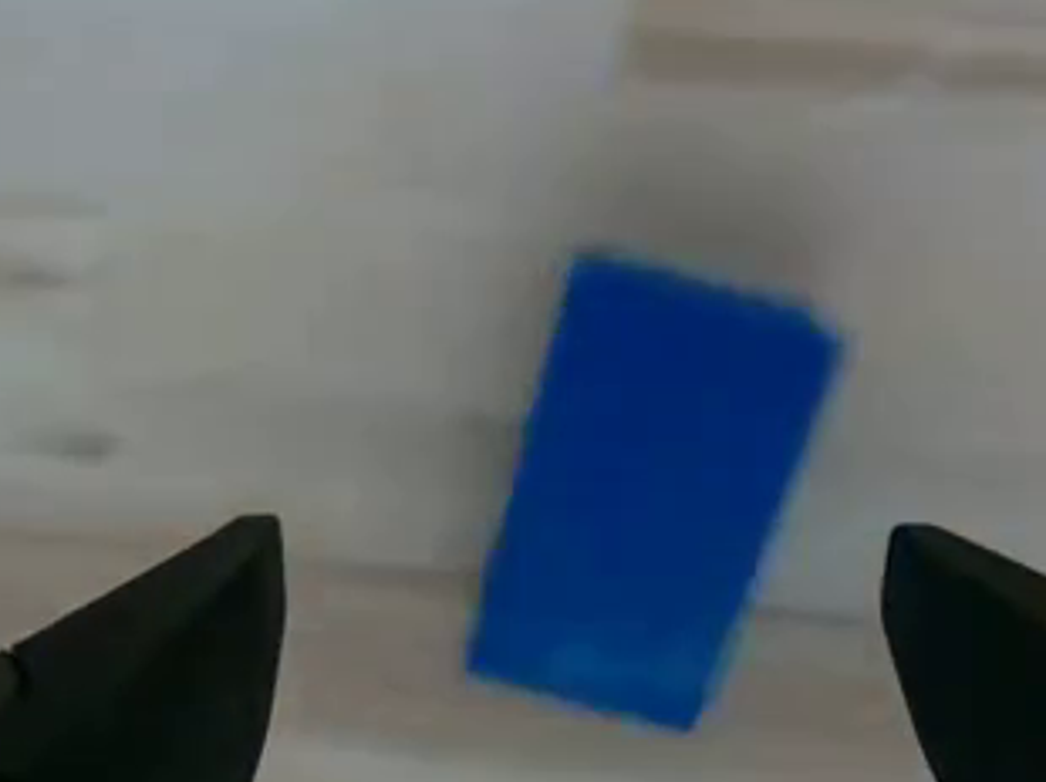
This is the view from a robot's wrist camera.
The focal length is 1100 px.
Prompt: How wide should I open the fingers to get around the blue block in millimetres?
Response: 36 millimetres, roughly.

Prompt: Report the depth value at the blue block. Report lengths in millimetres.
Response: Its depth is about 148 millimetres.

